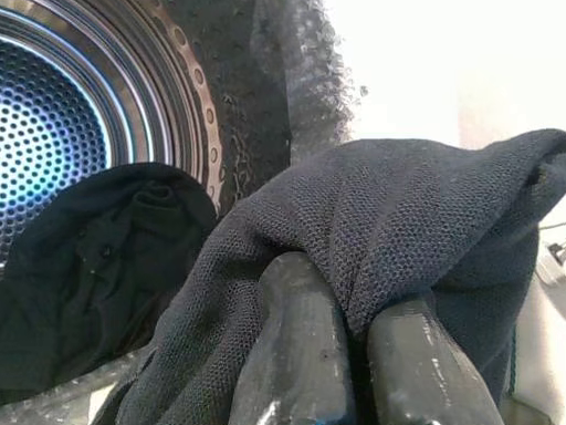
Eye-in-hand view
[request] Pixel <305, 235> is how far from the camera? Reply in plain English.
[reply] The range from the camera to pixel <305, 235> is 8.7 cm.
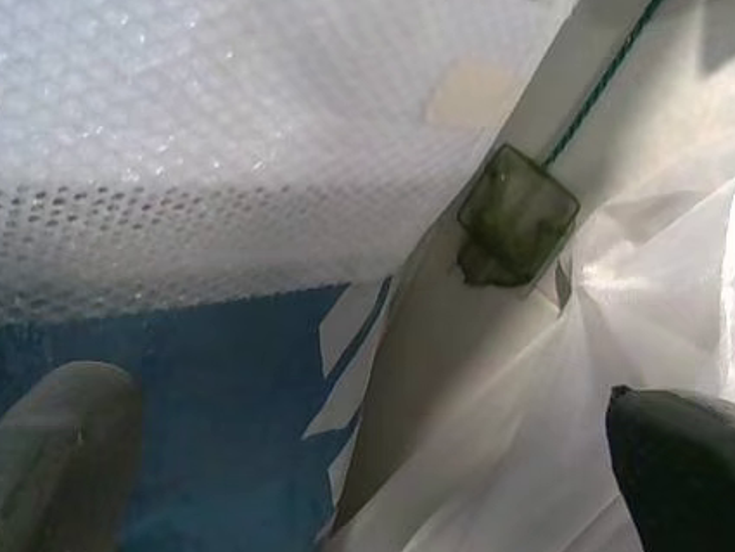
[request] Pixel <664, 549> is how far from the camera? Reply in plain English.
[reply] The range from the camera to pixel <664, 549> is 8.9 cm.
